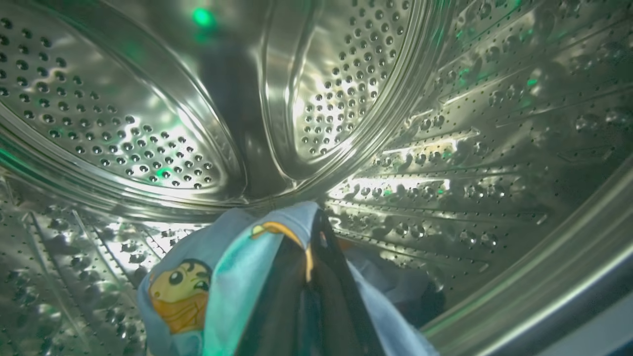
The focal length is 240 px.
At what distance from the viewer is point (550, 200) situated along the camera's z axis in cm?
17.9

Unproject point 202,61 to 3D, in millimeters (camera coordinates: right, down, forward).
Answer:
(-114, -110, 240)

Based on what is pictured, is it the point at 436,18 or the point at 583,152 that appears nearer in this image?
the point at 583,152

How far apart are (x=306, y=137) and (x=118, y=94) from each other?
222 mm

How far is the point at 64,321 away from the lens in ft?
0.592

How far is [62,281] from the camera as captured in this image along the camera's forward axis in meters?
0.201

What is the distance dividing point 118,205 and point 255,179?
0.574ft

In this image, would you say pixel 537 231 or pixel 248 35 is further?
pixel 248 35

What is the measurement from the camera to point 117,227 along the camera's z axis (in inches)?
10.94

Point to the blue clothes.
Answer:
(198, 282)

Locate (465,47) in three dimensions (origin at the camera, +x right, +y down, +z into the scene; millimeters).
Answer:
(163, -134, 255)

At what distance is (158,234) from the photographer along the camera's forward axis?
30.0 centimetres

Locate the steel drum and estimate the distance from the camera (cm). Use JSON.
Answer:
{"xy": [124, 123], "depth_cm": 27.5}

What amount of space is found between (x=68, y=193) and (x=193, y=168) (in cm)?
13.9

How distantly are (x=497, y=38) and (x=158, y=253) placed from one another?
1.396ft

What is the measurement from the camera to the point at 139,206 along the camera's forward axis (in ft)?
1.024

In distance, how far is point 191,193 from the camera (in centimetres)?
35.0

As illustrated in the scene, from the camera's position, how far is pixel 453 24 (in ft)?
0.865

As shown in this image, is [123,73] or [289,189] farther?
[289,189]
